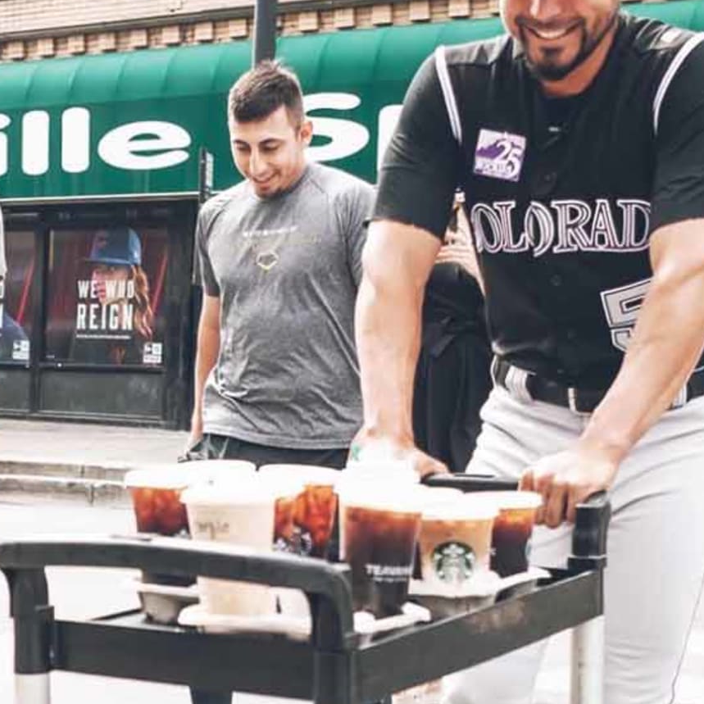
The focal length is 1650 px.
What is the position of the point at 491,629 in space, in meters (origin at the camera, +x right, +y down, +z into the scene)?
(0.20, 0.39, 2.32)

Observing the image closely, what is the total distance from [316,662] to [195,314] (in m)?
16.0

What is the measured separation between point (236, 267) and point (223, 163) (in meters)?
12.1

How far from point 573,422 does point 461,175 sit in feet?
1.71

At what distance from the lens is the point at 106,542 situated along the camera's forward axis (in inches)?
85.1

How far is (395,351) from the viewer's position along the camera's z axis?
305 centimetres

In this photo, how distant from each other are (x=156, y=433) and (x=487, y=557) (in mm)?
15685

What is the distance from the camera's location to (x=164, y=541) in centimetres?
215

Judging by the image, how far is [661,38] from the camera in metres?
3.04

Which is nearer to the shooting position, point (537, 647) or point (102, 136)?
point (537, 647)

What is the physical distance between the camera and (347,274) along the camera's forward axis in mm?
4944

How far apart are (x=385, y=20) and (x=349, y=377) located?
12.3 m

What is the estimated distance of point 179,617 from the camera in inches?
85.8

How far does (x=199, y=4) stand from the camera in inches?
714

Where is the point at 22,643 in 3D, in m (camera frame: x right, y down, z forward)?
(-0.44, 0.39, 2.24)

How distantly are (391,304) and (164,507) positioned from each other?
0.88 metres

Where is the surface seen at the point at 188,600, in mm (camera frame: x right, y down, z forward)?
(-222, 336, 2246)

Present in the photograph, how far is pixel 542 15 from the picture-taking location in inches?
114

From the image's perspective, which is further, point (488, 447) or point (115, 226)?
point (115, 226)

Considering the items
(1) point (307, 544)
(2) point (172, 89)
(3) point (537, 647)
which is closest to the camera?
(1) point (307, 544)

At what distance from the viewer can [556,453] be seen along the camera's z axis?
308 centimetres

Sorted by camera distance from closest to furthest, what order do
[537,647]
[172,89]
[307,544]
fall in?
1. [307,544]
2. [537,647]
3. [172,89]
